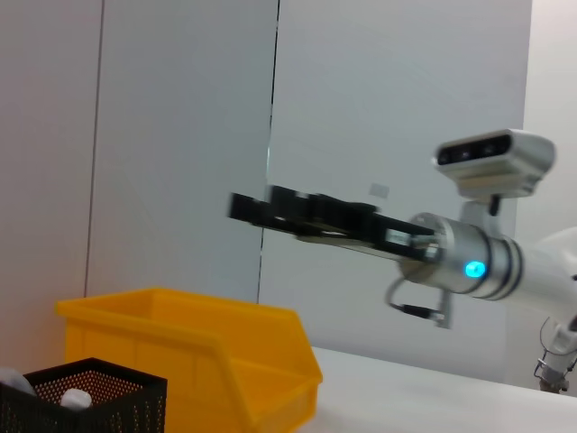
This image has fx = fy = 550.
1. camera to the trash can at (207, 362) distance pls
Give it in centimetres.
about 44.1 cm
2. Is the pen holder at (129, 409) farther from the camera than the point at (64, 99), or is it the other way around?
the point at (64, 99)
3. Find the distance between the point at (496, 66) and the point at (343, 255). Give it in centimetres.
about 37.0 cm
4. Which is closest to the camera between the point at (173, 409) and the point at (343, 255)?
the point at (173, 409)
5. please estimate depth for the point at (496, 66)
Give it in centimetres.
about 82.4 cm
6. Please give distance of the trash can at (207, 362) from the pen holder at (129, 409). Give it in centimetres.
about 12.1 cm
